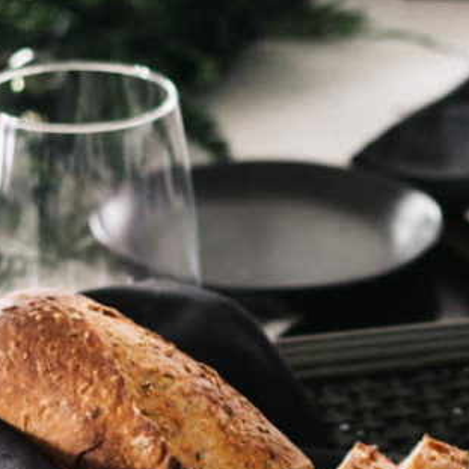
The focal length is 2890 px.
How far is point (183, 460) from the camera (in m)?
0.93
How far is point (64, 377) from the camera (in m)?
0.93
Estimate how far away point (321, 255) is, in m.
1.20
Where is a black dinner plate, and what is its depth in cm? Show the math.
Position in the image: (287, 229)
Edges: (95, 232), (438, 229)
Apparent size = √((438 − 95)² + (232 − 229)²) = 343 px
Actual size ≈ 14.5 cm
Distance from the camera = focal length × actual size / apparent size = 2890 × 14.5 / 343 = 122.2 cm
